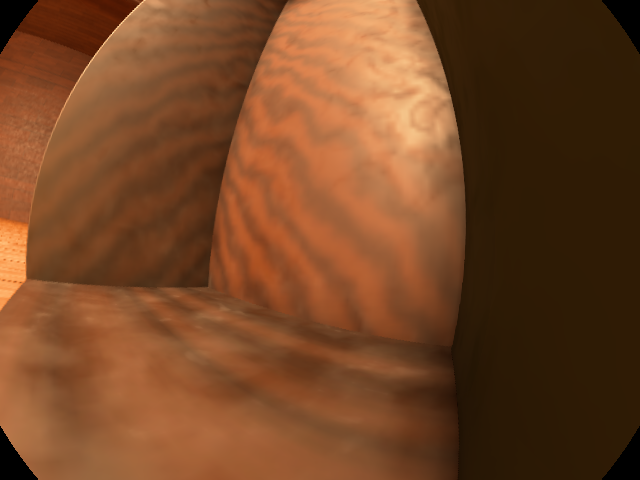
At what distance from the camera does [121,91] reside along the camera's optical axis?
121mm

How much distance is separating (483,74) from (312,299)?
173 millimetres

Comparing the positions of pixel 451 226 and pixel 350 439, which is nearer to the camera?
pixel 350 439

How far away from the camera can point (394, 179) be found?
153mm

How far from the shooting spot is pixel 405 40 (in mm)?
156

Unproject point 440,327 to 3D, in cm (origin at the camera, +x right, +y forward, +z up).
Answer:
(7.9, 12.4, -5.8)

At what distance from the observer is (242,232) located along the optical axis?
223 mm

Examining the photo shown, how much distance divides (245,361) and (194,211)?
19.6cm

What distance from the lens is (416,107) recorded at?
0.148 meters

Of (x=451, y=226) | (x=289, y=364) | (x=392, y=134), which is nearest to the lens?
(x=289, y=364)

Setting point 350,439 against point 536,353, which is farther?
point 350,439

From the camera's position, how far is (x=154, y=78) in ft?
0.485

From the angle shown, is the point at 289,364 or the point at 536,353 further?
the point at 289,364

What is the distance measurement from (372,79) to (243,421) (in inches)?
9.87

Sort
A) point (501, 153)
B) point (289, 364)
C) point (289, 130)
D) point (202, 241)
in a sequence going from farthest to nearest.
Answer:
point (202, 241) → point (289, 130) → point (289, 364) → point (501, 153)

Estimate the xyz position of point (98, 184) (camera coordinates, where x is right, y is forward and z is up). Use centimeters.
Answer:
(-19.9, 12.5, 5.0)

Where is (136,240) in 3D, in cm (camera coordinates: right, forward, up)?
(-17.9, 16.6, 0.0)

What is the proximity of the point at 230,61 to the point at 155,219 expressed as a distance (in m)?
0.242

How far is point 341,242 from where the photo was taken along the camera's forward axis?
16.7 cm

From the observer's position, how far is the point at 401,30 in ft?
0.520

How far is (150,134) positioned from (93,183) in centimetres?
7.8

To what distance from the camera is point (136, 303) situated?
0.123 meters
